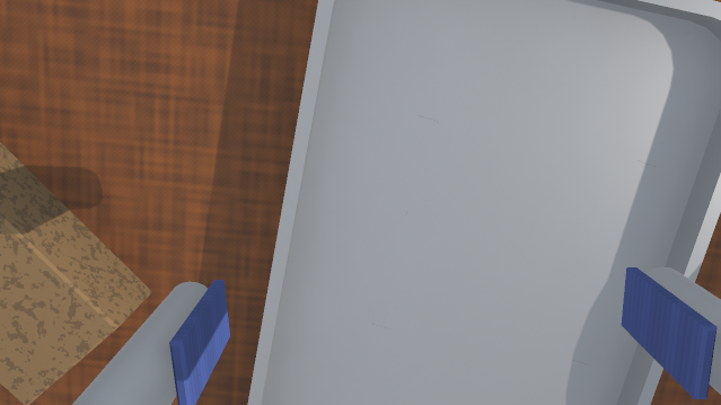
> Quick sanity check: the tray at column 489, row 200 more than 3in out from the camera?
yes
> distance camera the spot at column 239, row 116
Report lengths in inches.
6.9in or so.
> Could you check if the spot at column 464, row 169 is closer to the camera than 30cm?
yes
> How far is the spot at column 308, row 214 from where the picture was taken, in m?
Estimated at 0.179m.
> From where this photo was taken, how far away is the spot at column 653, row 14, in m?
It's roughly 0.166m from the lens.
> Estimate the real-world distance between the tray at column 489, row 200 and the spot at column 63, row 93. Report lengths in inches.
Somewhere around 5.7in.
